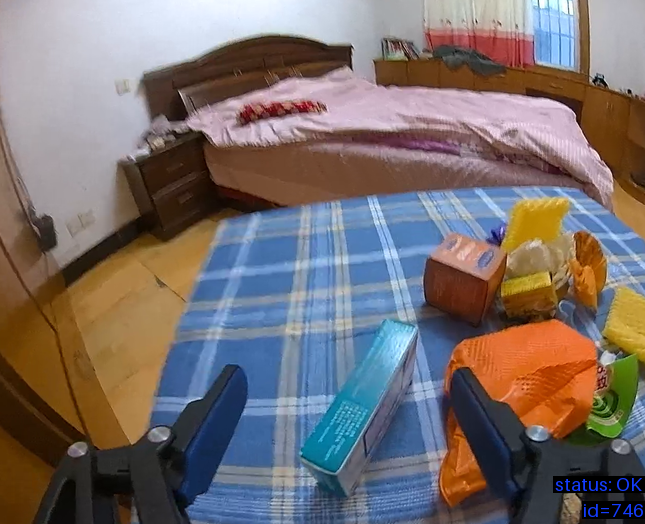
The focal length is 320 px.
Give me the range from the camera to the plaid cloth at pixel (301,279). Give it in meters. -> 0.285 meters.
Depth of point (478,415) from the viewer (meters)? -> 0.077 meters.
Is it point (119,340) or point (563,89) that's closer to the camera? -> Point (119,340).
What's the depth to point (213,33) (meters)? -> 1.676 meters.
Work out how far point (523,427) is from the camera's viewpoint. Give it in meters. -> 0.065 meters.
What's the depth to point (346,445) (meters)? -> 0.112 meters.
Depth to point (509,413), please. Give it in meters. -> 0.072 meters.
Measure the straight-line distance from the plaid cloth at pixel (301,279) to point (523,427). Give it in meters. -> 0.233 meters.
